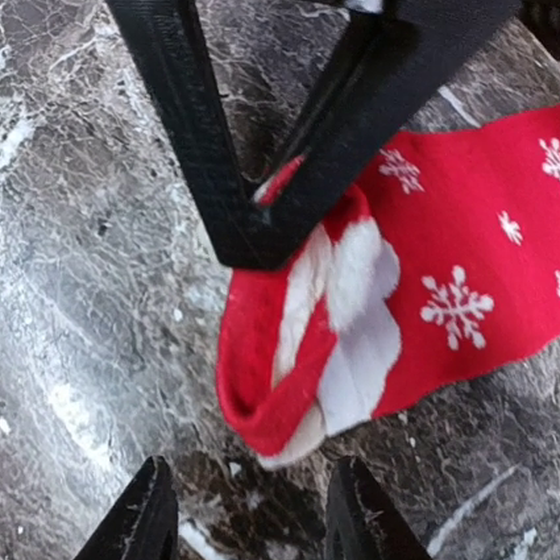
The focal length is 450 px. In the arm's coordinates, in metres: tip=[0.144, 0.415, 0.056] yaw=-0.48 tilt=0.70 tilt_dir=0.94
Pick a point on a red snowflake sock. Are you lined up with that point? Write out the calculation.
Red snowflake sock: at (476, 243)
Where the gripper would land, going straight down: (240, 436)
Offset right in the picture ≈ 0.076 m
Offset up in the picture ≈ 0.053 m
Picture right, in the arm's axes = (cos(yaw), sin(yaw)) = (cos(-0.48), sin(-0.48)) = (0.887, -0.462)
Picture up, in the arm's axes = (-sin(yaw), cos(yaw)) = (0.462, 0.887)
Move = offset right · picture right + offset up · picture up = 0.076 · (0.887, -0.462) + 0.053 · (0.462, 0.887) = (0.092, 0.012) m
Target = tip + move = (0.144, 0.415) + (0.092, 0.012) = (0.236, 0.427) m
Length of the move = √(0.092² + 0.012²) = 0.093 m
Lined up (within 0.02 m)? 0.093 ≥ 0.02, so no
